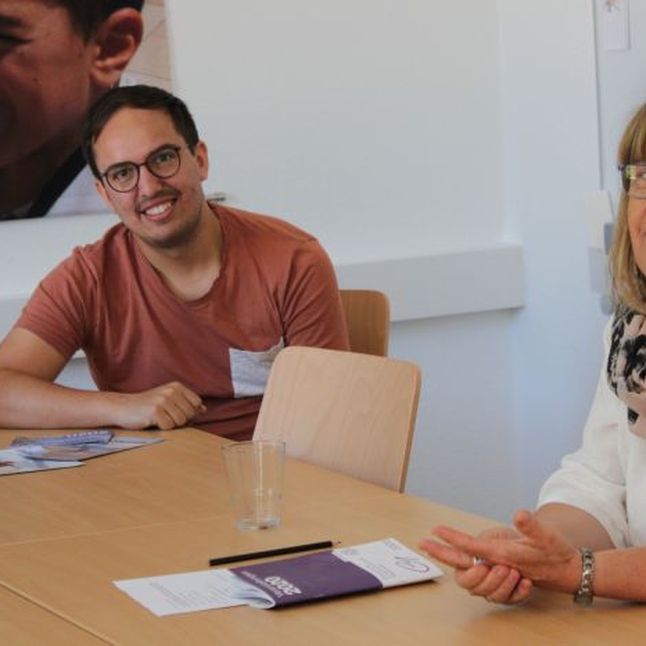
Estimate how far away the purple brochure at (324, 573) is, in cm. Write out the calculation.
Opposite edges: (237, 592), (426, 557)
Physical size across the line of sight ≈ 23.1 cm
Size in pixels = sqrt((426 - 237)^2 + (592 - 557)^2) = 192 px
Focal length ≈ 1490 px
Depth = focal length * physical size / size in pixels = 1490 * 23.1 / 192 = 179.3 cm
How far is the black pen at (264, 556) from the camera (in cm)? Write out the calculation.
Opposite edges: (208, 564), (336, 543)
Physical size across the line of sight ≈ 16.9 cm
Size in pixels = sqrt((336 - 208)^2 + (564 - 543)^2) = 130 px
Depth = focal length * physical size / size in pixels = 1490 * 16.9 / 130 = 193.7 cm
